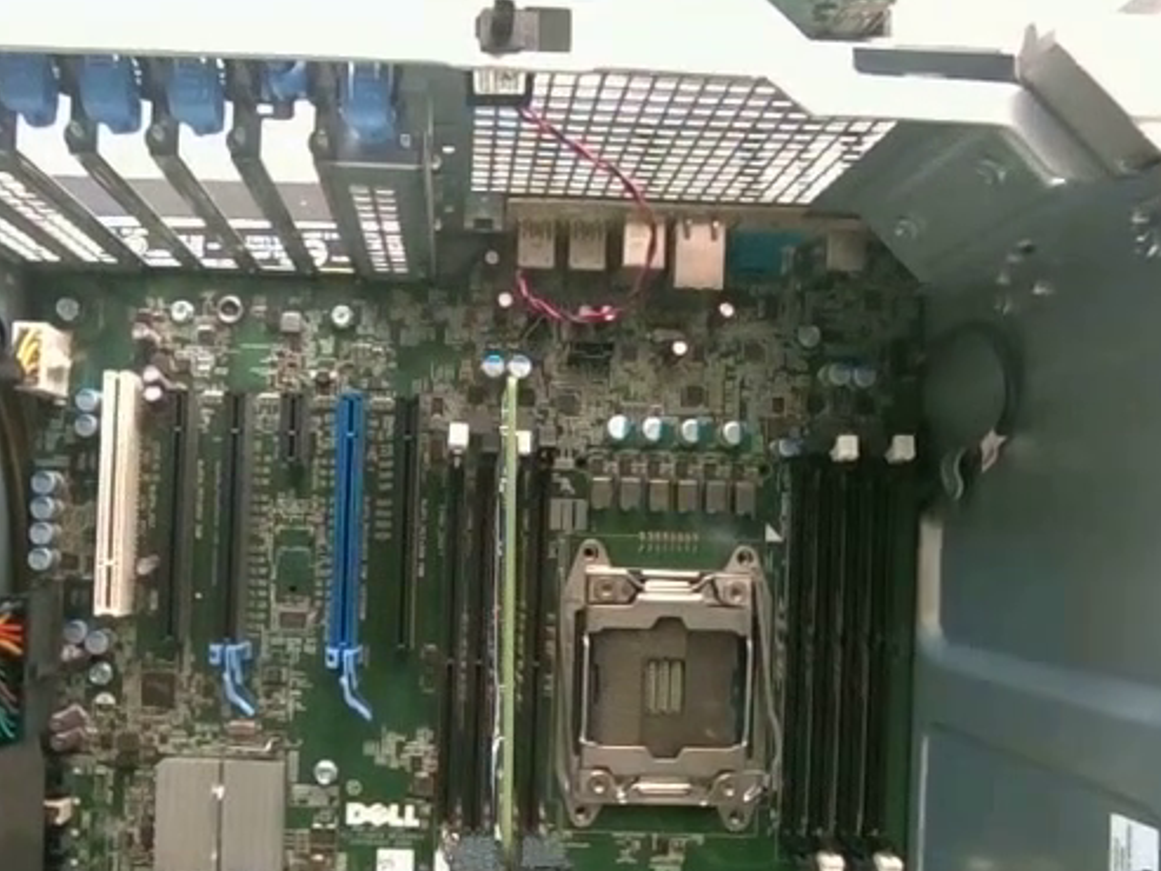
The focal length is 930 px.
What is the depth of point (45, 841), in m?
0.326
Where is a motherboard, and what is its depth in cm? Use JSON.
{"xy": [427, 568], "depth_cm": 33.5}
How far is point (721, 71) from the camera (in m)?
0.189
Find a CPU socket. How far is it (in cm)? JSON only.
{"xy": [662, 723], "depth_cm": 33.3}
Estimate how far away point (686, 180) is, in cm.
28.4
